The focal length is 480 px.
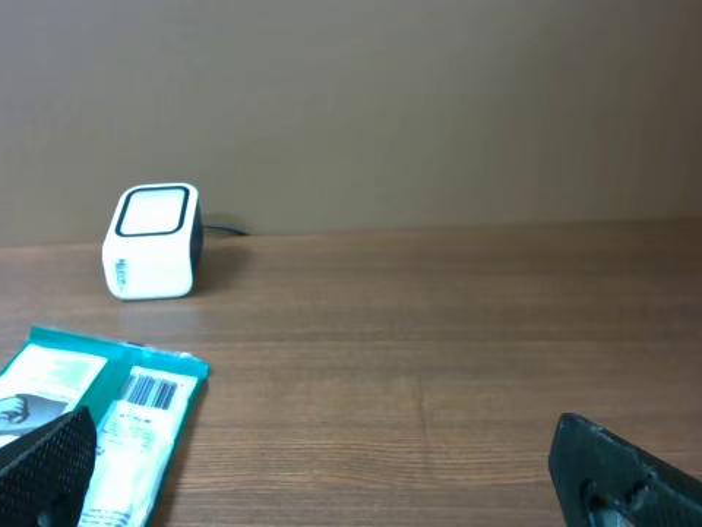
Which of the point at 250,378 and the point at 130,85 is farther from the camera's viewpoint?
the point at 130,85

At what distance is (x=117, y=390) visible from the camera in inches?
12.87

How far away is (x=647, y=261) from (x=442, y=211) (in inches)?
9.29

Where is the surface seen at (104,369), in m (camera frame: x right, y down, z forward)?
(-0.183, 0.079, 0.340)

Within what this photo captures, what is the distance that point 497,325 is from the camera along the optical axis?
43.8 cm

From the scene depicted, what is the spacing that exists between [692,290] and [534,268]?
0.146 m

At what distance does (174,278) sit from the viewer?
1.560 ft

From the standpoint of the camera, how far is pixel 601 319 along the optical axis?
44.4 cm

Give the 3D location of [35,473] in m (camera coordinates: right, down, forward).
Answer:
(-0.051, 0.034, 0.073)

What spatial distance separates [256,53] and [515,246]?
37.6 centimetres

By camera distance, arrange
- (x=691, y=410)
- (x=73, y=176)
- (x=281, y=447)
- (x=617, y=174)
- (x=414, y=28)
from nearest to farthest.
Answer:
(x=281, y=447), (x=691, y=410), (x=414, y=28), (x=73, y=176), (x=617, y=174)

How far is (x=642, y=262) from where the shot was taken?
54.2cm

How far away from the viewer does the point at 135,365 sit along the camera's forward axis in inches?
13.71

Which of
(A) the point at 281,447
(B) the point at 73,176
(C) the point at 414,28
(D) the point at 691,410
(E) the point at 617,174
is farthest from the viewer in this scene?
(E) the point at 617,174

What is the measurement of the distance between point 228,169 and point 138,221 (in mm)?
142

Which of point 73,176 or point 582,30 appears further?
point 73,176

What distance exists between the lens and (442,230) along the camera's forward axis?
629 millimetres

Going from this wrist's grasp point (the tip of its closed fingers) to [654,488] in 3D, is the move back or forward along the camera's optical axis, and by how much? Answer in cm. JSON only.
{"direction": "back", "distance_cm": 2.6}

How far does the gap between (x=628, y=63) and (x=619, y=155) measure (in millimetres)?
109

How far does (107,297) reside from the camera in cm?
48.8

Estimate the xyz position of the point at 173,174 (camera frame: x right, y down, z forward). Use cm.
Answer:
(-22.5, -11.1, 58.4)

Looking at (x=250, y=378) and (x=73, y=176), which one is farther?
(x=73, y=176)

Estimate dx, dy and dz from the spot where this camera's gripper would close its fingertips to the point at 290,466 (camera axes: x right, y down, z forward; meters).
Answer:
(-0.033, 0.095, 0.207)

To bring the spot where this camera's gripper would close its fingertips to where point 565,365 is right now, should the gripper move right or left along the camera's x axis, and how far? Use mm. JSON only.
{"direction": "right", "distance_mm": 176}

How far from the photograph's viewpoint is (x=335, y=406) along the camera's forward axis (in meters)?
0.349

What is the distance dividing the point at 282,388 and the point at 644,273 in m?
0.406

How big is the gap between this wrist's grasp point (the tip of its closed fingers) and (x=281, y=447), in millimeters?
240
